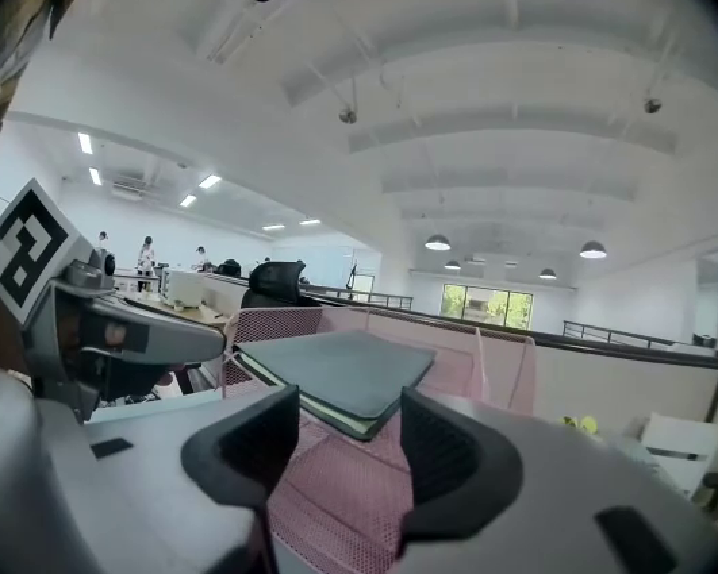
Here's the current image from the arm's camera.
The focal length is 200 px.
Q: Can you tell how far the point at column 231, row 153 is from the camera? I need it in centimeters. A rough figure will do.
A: ~192 cm.
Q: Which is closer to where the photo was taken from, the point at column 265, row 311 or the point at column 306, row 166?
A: The point at column 265, row 311.
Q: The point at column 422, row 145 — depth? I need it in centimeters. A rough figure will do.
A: ~290 cm.
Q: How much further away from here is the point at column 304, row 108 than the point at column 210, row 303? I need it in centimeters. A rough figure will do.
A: ~84 cm.
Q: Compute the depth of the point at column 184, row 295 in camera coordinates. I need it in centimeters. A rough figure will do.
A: ~115 cm.
